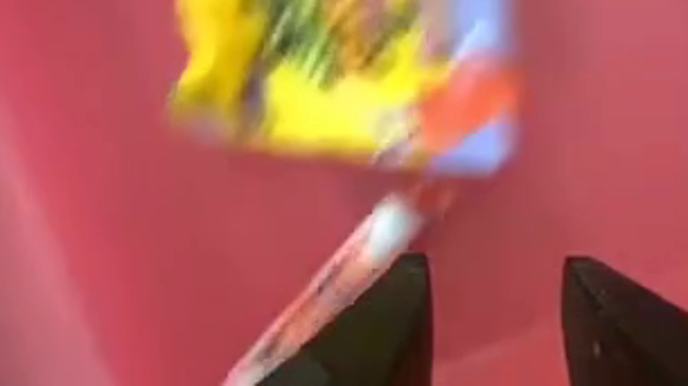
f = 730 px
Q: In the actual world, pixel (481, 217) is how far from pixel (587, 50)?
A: 50 mm
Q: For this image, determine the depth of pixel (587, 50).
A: 176 mm
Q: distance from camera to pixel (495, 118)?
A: 165 mm
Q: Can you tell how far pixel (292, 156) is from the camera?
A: 192 mm
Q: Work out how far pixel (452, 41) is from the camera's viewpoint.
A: 167 mm
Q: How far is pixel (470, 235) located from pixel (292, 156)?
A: 50 mm
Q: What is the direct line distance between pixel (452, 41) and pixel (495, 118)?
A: 21 mm
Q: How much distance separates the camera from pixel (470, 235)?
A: 186 mm
